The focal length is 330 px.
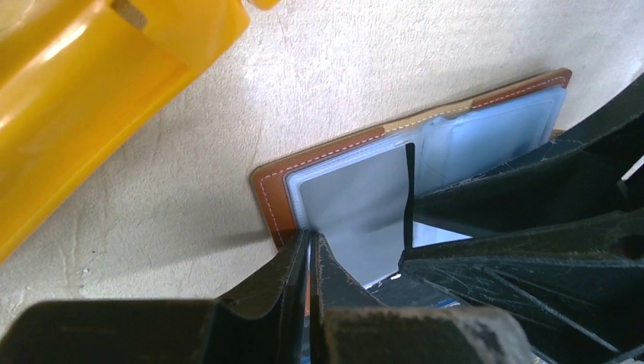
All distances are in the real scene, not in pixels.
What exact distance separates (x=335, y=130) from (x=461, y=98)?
0.063 metres

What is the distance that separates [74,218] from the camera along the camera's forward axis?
10.7cm

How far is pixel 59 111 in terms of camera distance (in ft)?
0.168

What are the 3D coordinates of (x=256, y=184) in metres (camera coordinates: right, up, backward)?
(-0.027, 0.000, -0.126)

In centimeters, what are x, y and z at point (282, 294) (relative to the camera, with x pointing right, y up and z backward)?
(-1.1, -2.7, -7.9)

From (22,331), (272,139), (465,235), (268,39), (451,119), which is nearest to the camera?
(22,331)

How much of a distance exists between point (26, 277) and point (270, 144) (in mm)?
97

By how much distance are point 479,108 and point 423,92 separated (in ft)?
0.097

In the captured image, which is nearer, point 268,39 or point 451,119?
point 268,39

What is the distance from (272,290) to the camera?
0.082m

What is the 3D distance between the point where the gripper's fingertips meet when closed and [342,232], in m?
0.017

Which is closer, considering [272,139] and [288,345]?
[288,345]

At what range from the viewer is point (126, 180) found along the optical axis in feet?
0.351

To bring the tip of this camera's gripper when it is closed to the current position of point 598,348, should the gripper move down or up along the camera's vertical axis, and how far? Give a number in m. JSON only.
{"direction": "down", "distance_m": 0.037}

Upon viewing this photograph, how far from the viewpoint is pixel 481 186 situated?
15.2cm

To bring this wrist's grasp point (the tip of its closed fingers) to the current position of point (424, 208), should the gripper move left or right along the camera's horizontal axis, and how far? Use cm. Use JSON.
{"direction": "right", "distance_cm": 5.8}

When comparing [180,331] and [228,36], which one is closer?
[180,331]

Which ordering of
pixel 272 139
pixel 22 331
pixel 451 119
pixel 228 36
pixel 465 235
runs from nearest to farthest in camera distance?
pixel 22 331 → pixel 228 36 → pixel 272 139 → pixel 451 119 → pixel 465 235

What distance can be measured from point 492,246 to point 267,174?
0.296 ft

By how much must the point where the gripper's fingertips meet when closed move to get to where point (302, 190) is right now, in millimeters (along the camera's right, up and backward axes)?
(-2, 22, 15)

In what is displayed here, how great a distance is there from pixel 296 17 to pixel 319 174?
0.191 feet

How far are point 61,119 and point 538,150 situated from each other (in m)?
0.169

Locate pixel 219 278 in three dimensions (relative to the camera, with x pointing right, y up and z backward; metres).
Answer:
(-0.050, -0.044, -0.151)

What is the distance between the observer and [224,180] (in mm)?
122

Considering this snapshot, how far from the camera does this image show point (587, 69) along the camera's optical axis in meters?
0.173

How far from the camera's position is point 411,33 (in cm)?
11.8

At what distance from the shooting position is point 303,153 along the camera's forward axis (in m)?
0.128
